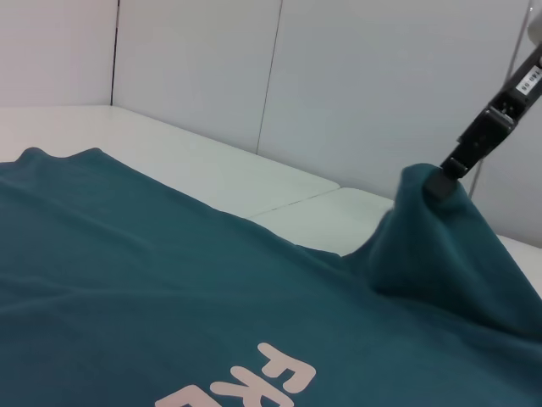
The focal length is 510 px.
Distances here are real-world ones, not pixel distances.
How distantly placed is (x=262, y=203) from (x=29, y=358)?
1.370 ft

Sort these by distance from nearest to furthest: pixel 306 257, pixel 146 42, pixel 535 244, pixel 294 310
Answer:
1. pixel 294 310
2. pixel 306 257
3. pixel 535 244
4. pixel 146 42

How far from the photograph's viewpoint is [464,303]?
0.44 metres

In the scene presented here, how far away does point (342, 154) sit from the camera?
2.850 ft

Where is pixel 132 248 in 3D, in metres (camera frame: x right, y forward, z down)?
(-0.123, 0.477, 0.038)

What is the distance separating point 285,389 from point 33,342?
16.3 centimetres

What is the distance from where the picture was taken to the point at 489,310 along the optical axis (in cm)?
42.9

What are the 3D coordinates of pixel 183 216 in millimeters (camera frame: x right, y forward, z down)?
(-92, 574, 11)

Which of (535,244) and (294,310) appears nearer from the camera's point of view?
(294,310)

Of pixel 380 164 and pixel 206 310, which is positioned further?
pixel 380 164

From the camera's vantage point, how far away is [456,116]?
0.76m

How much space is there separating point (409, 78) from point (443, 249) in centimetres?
42.8

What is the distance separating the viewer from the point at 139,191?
2.048ft

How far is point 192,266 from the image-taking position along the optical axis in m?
0.46

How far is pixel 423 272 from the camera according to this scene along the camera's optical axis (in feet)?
1.46

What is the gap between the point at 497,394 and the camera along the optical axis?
355 millimetres

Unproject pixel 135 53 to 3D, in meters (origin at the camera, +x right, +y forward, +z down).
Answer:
(-0.269, 1.070, -0.316)

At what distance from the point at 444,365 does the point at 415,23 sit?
555 millimetres

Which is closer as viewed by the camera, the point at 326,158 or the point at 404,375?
the point at 404,375

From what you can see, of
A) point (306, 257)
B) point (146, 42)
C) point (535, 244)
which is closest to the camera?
point (306, 257)

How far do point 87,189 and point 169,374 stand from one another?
0.34 meters

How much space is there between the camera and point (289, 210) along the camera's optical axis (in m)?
0.69

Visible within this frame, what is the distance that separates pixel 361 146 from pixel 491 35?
244 mm
